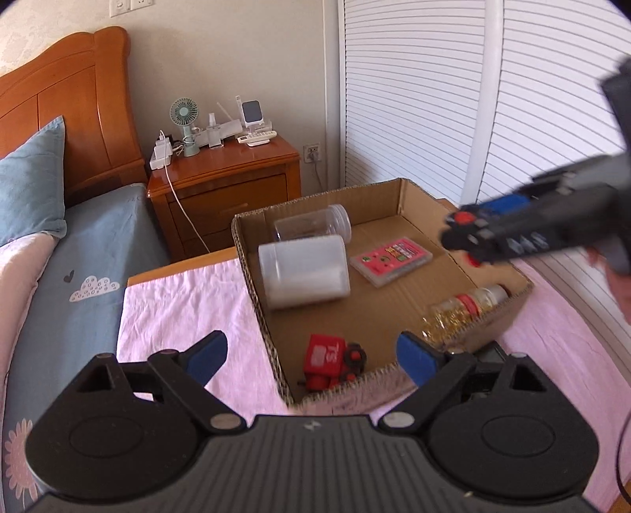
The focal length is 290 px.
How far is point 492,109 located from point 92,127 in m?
1.136

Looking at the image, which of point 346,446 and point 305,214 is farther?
point 305,214

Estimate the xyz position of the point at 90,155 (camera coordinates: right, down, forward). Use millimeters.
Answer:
(-745, -367, 730)

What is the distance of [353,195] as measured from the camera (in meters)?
0.389

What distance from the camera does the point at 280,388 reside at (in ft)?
0.584

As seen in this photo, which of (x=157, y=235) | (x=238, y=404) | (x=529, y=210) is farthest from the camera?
(x=157, y=235)

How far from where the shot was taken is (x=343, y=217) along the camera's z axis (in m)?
0.355

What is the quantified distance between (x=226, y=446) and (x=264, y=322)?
179 millimetres

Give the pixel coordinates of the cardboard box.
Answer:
(516, 293)

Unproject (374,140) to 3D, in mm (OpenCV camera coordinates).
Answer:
(236, -471, 1034)

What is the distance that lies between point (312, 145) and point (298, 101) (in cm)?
22.3

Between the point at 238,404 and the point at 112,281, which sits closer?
the point at 238,404

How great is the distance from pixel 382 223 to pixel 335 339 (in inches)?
9.18

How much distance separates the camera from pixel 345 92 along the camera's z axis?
43.27 inches

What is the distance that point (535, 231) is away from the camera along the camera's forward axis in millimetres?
113

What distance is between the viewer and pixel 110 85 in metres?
0.650

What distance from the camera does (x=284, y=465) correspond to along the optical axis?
46 mm

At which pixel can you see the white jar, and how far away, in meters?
(303,270), 0.293 meters

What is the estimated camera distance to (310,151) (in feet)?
4.255
